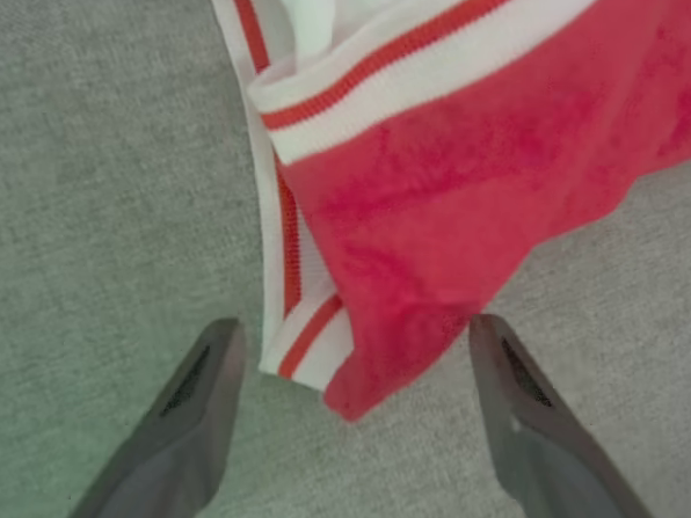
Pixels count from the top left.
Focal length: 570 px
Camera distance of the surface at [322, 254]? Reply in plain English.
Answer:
Relative to the camera, the surface at [322, 254] sits at a depth of 11.8cm.
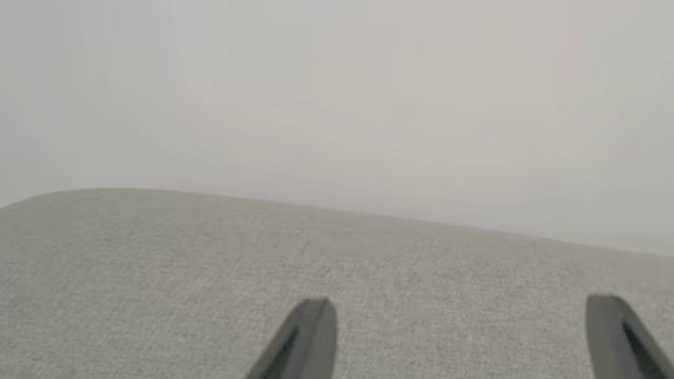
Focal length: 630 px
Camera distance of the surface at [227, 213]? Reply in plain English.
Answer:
Relative to the camera, the surface at [227, 213] sits at a depth of 52.5cm.
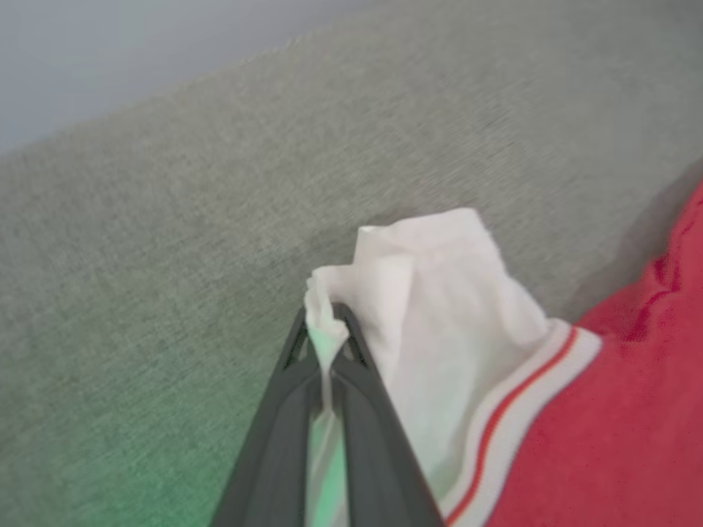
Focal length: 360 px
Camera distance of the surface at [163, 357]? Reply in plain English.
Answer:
Relative to the camera, the surface at [163, 357] sits at a depth of 11.2cm.
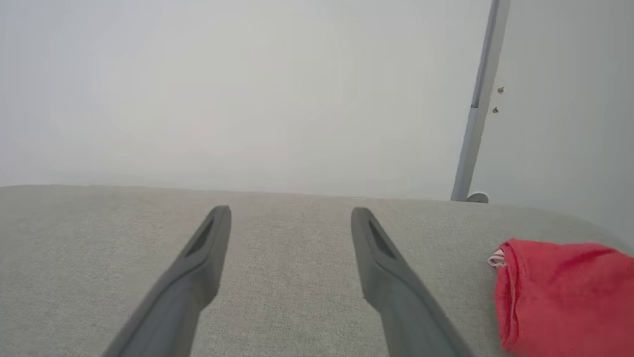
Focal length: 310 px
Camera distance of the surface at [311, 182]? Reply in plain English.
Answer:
Relative to the camera, the surface at [311, 182] sits at a depth of 65.9cm.
